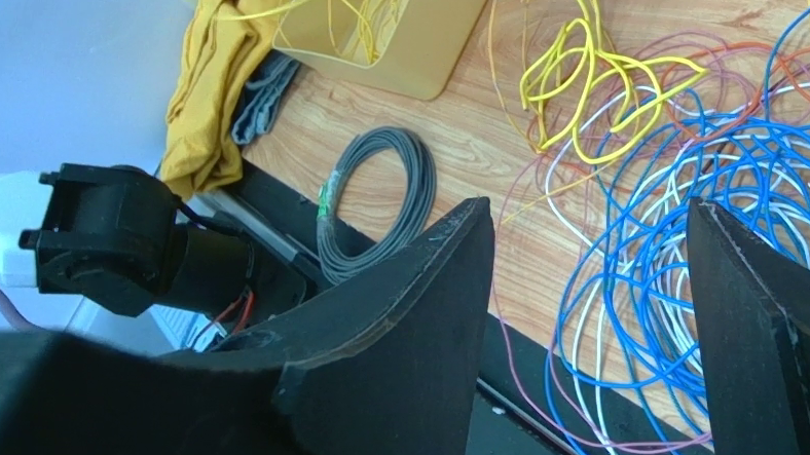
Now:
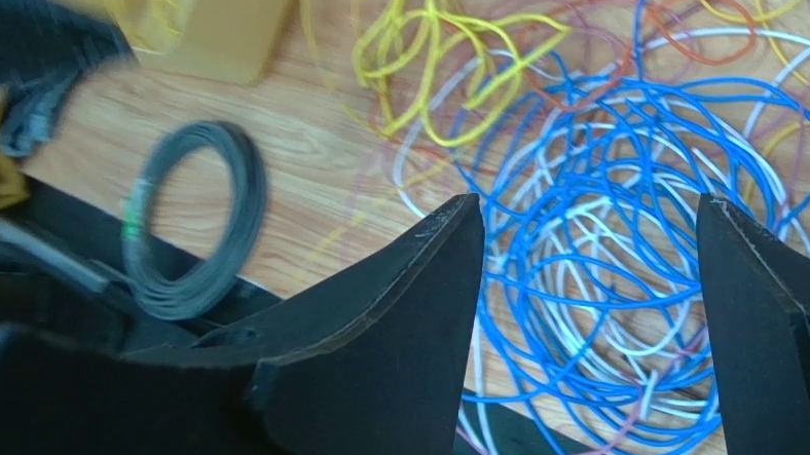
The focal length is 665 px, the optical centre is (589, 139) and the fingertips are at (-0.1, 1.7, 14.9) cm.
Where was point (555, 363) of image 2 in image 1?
[667, 358]
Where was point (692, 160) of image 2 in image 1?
[807, 194]
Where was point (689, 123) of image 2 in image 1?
[807, 161]
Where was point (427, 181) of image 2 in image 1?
[569, 193]
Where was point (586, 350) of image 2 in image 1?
[694, 350]
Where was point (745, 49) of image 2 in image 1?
out of view
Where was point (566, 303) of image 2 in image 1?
[681, 308]
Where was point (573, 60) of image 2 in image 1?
[709, 99]
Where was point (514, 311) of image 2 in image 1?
[636, 311]
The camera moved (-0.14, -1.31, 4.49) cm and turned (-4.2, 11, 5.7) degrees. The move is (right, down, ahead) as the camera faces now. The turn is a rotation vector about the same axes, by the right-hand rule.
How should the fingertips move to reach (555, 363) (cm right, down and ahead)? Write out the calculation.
In image 1: (667, 358)
Lens distortion: small
Corrected for the turn = (667, 358) rotated by (4.2, -11, -5.7) degrees = (557, 302)
Parallax in y = 302 - 363 = -61 px
Pixels from centre = 302 - 139 = 163 px
Depth = (focal length * move down - pixels from centre * move ahead) / parallax = (665 * (-1.31) - 163 * 4.49) / (-61) = (-871.15 - 731.87) / (-61) = -1603.02 / (-61) = 26.3 cm
Right of the camera = (x - centre x) * depth / focal length = (555 - 589) * 26.3 / 665 = -1.3 cm
Down from the camera = (y - centre y) * depth / focal length = (363 - 139) * 26.3 / 665 = 8.9 cm
Offset = (right, down, depth) - fingertips = (-1.3, 8.9, 26.3) - (-0.1, 1.7, 14.9) = (-1.2, 7.2, 11.4) cm
Would the fingertips close on that exact spot? no
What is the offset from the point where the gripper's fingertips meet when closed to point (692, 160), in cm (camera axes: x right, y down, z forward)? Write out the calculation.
In image 1: (807, 194)
Lens distortion: small
Corrected for the turn = (807, 194) rotated by (4.2, -11, -5.7) degrees = (674, 129)
Parallax in y = 129 - 160 = -31 px
Pixels from centre = 129 - 139 = -10 px
Depth = (focal length * move down - pixels from centre * move ahead) / parallax = (665 * (-1.31) - (-10) * 4.49) / (-31) = (-871.15 - (-44.9)) / (-31) = -826.25 / (-31) = 26.7 cm
Right of the camera = (x - centre x) * depth / focal length = (692 - 589) * 26.7 / 665 = 4.1 cm
Down from the camera = (y - centre y) * depth / focal length = (160 - 139) * 26.7 / 665 = 0.8 cm
Offset = (right, down, depth) - fingertips = (4.1, 0.8, 26.7) - (-0.1, 1.7, 14.9) = (4.2, -0.9, 11.8) cm
Would the fingertips close on that exact spot? no
